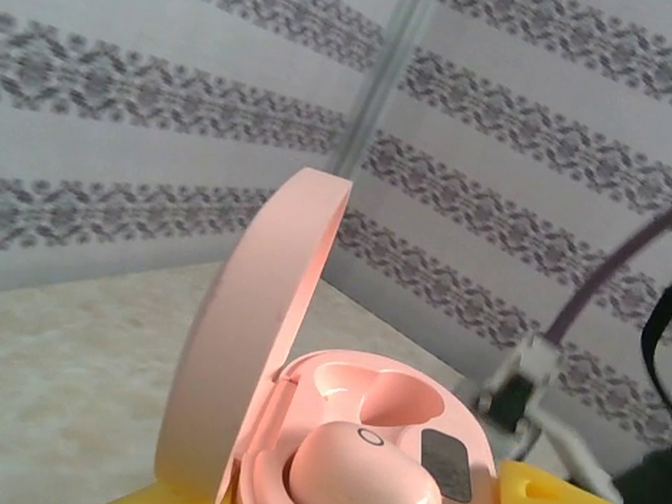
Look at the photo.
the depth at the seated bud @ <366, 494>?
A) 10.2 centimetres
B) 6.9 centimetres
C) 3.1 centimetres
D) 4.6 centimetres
B) 6.9 centimetres

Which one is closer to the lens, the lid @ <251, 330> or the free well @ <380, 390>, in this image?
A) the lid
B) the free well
A) the lid

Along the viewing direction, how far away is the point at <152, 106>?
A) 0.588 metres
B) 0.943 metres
A) 0.588 metres

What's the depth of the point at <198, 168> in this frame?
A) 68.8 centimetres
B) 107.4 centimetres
A) 68.8 centimetres

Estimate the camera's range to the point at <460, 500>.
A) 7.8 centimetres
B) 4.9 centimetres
A) 7.8 centimetres

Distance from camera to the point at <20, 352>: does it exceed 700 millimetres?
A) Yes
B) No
B) No

